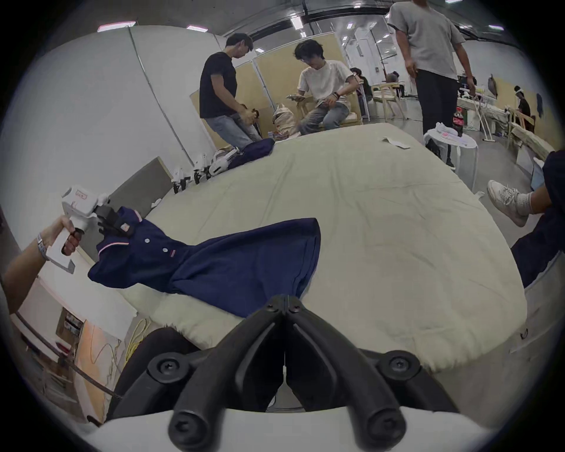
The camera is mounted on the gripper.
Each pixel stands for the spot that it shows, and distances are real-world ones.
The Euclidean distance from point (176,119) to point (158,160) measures 68.8 cm.
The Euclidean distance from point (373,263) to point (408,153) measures 49.6 cm.
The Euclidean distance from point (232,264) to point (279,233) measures 12.3 cm.
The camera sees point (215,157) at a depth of 99.5 cm.
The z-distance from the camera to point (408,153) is 46.3 cm.
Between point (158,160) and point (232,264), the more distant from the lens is point (158,160).
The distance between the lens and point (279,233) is 36.0 cm.
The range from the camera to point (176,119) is 153.6 cm.
